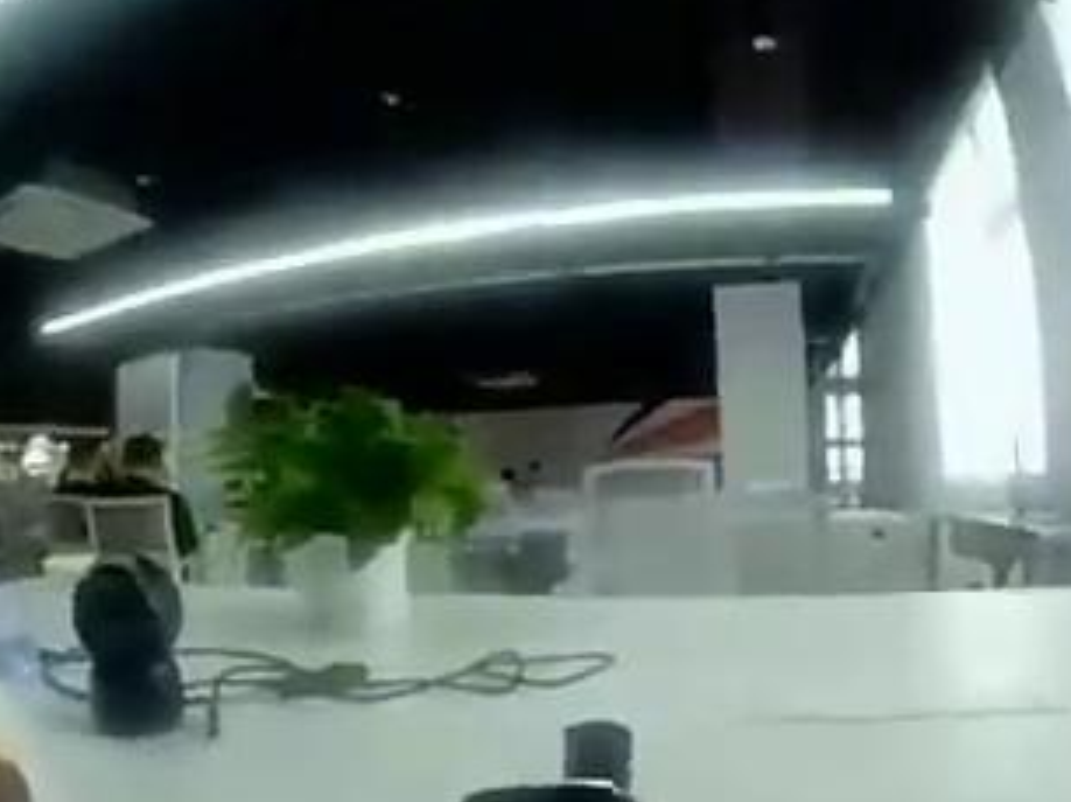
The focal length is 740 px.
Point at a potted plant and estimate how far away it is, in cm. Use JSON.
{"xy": [334, 478], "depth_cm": 84.3}
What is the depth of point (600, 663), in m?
0.77
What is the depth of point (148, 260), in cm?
384.0
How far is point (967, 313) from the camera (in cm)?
322.1
